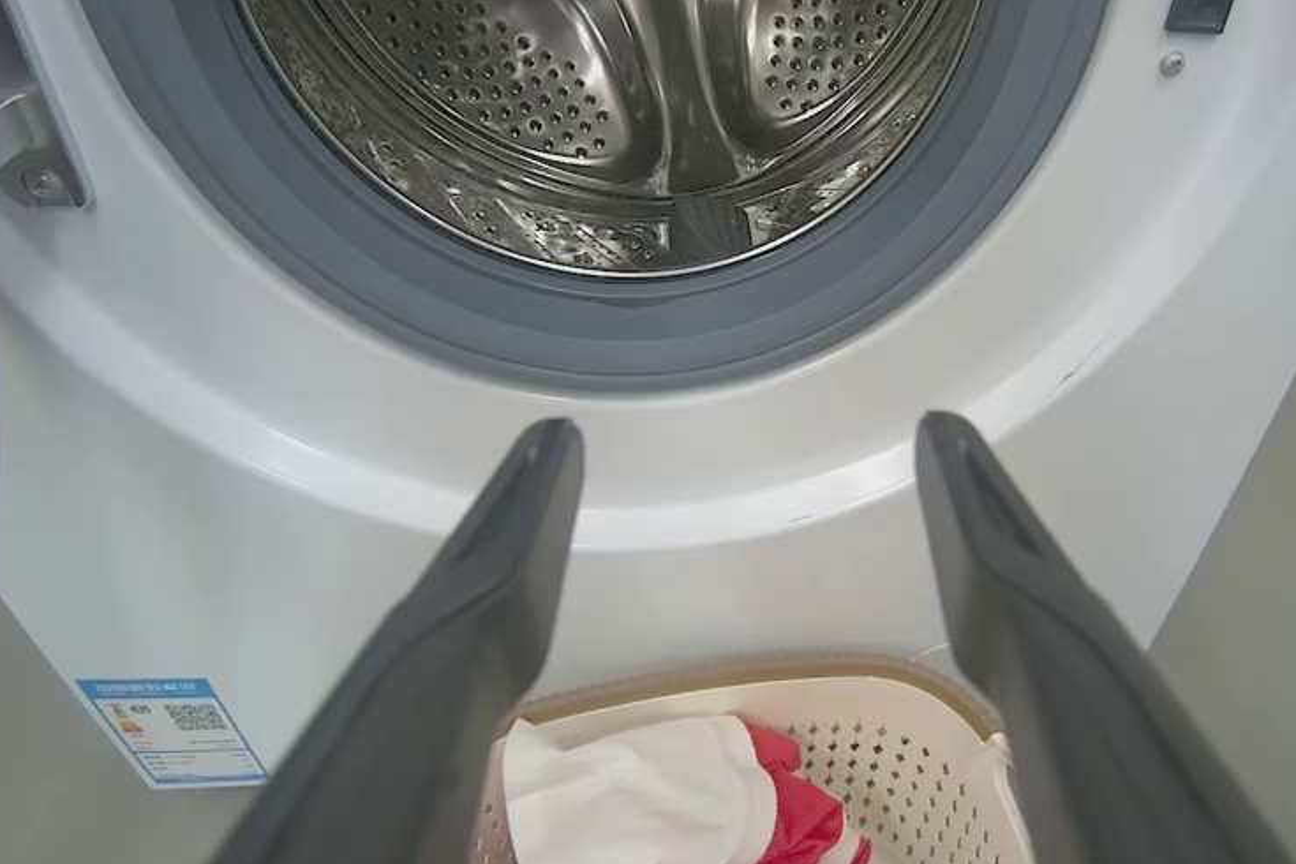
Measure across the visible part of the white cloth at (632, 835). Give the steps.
Physical span ≈ 12.5 cm
Opposite edges: (511, 839), (772, 832)
Span in pixels = sqrt((772 - 511)^2 + (839 - 832)^2) = 261 px
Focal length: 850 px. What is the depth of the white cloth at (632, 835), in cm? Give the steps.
Distance = focal length * physical span / span in pixels = 850 * 12.5 / 261 = 40.7 cm
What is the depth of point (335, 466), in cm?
39.2
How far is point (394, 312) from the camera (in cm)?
36.2
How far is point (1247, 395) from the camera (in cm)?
37.0
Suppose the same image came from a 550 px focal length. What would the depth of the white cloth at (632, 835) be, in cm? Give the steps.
Distance = focal length * physical span / span in pixels = 550 * 12.5 / 261 = 26.3 cm
